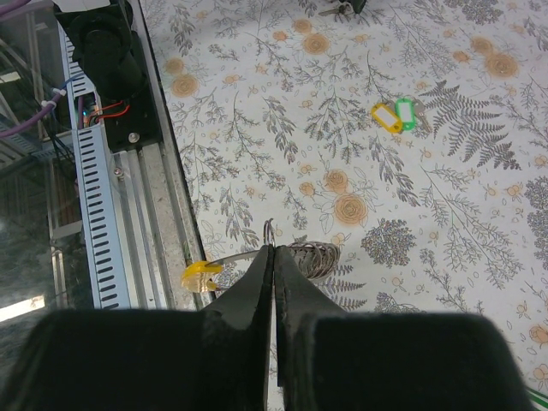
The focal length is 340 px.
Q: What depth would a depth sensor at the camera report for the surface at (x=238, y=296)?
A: about 87 mm
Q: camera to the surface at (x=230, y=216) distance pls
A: about 408 mm
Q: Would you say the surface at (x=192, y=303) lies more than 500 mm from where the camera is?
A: nope
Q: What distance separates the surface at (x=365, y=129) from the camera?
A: about 441 mm
